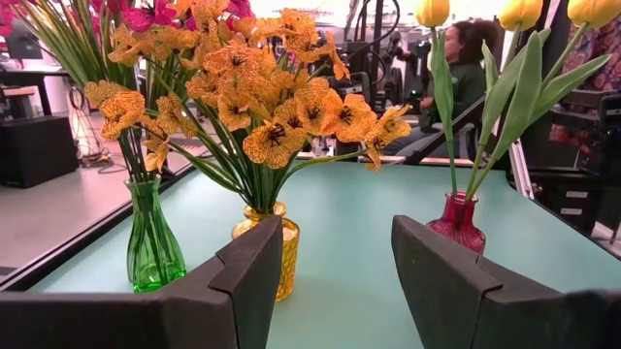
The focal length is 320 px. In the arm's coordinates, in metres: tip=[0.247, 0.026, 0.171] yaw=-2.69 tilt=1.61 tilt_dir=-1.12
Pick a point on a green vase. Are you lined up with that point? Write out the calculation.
Green vase: at (152, 241)
Where the gripper would land if lowered vertically: below the picture
Gap right in the picture: about -0.189 m
Gap up in the picture: about 0.210 m
Picture right, in the arm's axes = (cos(yaw), sin(yaw)) = (cos(-2.69), sin(-2.69)) = (-0.900, -0.436)
Picture up, in the arm's axes = (-sin(yaw), cos(yaw)) = (0.436, -0.900)
Move = gap right * picture right + gap up * picture up = -0.189 * (-0.900, -0.436) + 0.210 * (0.436, -0.900) = (0.262, -0.107) m
Target = tip + move = (0.247, 0.026) + (0.262, -0.107) = (0.509, -0.081) m
Length of the move = sqrt(0.262^2 + (-0.107)^2) = 0.283 m
Lined up (within 0.02 m)? 0.283 >= 0.02, so no
